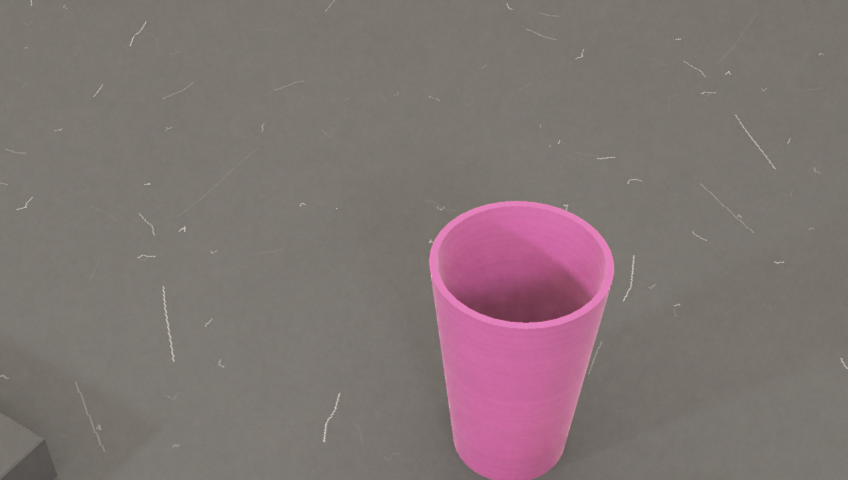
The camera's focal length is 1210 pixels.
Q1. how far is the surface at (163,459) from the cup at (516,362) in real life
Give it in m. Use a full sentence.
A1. The cup at (516,362) and the surface at (163,459) sit about 0.176 m from each other.

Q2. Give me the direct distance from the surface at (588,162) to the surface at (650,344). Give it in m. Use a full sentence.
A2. The segment joining the surface at (588,162) and the surface at (650,344) has a length of 0.141 m.

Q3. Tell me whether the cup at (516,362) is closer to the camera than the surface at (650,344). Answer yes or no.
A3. yes

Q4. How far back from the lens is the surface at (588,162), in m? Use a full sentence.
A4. In this image, the depth of the surface at (588,162) is roughly 0.691 m.

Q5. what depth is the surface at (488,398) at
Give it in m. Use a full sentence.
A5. Measured from the camera, the surface at (488,398) is 0.486 m away.

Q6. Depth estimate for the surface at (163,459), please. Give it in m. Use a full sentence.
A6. The camera's distance to the surface at (163,459) comes out to 0.539 m.

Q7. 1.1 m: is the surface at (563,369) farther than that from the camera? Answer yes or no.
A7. no

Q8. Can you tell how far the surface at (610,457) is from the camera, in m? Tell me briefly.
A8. The surface at (610,457) sits 0.539 m from the camera.

